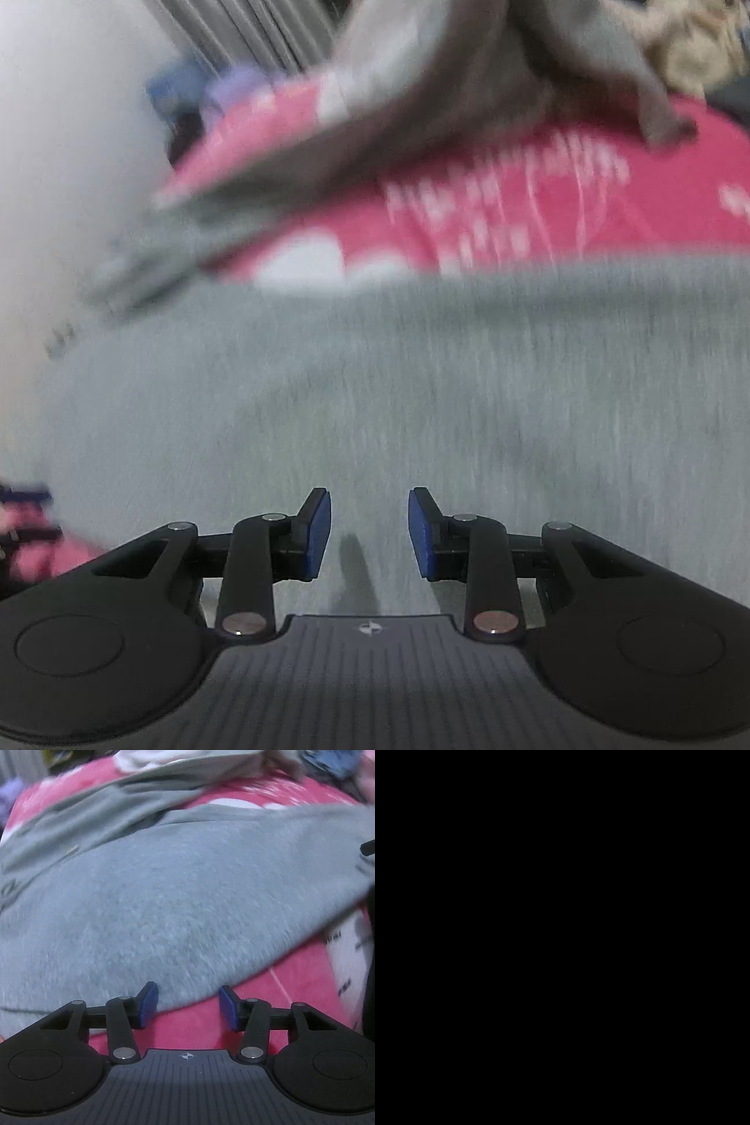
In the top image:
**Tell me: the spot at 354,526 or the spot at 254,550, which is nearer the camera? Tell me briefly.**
The spot at 254,550, I think.

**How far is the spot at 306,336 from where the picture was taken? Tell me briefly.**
0.255 m or so.

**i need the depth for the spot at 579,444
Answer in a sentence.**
Its depth is about 0.154 m.

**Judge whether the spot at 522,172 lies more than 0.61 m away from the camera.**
no

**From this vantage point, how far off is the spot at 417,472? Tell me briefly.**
0.178 m from the camera.

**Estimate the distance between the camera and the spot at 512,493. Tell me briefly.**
0.156 m, roughly.

